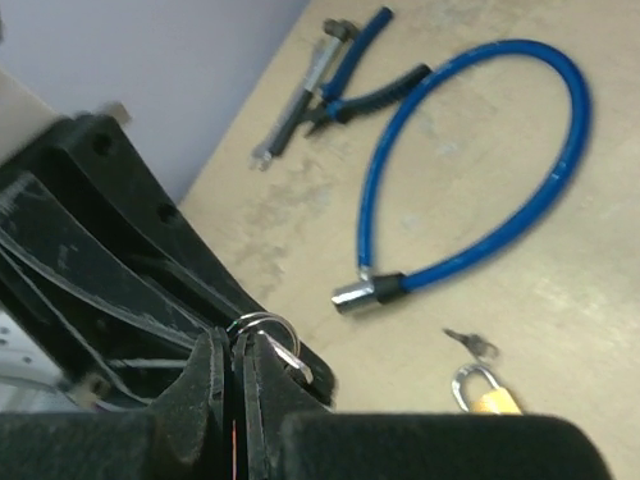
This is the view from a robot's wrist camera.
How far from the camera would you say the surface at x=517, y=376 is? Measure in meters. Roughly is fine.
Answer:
Roughly 0.38 m.
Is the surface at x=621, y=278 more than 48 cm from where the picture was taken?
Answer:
No.
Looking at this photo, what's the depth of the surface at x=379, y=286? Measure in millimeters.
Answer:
Roughly 448 mm.
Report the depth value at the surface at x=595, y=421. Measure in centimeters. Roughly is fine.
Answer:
Roughly 34 cm.
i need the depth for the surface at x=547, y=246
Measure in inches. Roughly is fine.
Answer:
Roughly 16 in.
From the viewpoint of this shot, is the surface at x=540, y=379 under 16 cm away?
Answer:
No.
